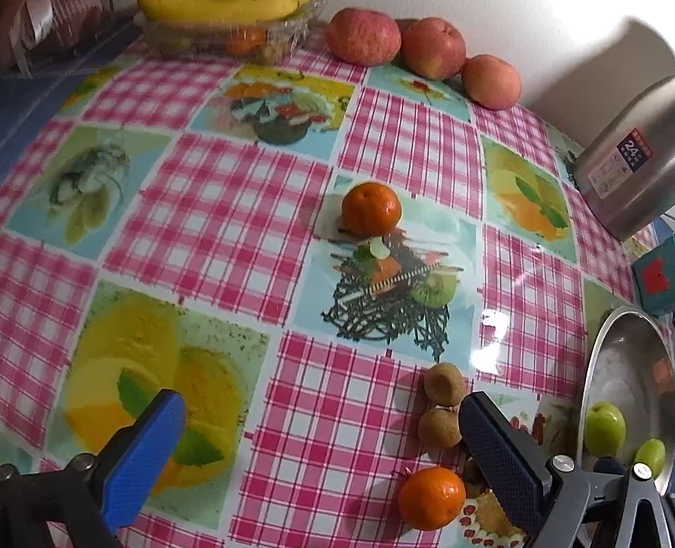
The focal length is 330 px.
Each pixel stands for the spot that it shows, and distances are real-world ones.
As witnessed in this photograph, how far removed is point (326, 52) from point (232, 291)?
300 mm

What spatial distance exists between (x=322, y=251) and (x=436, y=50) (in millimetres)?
273

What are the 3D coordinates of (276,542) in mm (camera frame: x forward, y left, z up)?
(129, 31, -142)

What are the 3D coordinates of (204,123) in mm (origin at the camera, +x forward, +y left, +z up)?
(229, 104, 123)

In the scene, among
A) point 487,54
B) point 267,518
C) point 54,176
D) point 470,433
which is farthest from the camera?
point 487,54

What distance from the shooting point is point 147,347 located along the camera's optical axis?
6.24 inches

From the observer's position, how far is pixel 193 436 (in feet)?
0.477

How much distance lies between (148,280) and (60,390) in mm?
90

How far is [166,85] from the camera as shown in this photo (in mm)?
242

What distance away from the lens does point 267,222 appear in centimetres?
20.6

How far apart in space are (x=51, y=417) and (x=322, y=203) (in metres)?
0.226

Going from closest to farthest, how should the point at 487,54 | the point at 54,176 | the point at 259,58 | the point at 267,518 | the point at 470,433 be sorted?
the point at 470,433 < the point at 267,518 < the point at 54,176 < the point at 259,58 < the point at 487,54

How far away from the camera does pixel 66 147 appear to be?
198mm

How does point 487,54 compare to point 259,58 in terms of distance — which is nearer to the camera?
point 259,58

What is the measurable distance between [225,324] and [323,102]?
0.207 meters

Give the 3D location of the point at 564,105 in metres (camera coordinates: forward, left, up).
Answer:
(0.339, -0.323, 0.244)

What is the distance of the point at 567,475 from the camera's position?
57 millimetres

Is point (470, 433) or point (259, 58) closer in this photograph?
point (470, 433)

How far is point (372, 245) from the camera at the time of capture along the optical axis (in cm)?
21.5

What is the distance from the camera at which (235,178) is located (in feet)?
0.705

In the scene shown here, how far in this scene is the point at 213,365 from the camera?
0.537 ft

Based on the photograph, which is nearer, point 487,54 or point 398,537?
point 398,537

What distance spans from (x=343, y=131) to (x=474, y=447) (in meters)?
0.239
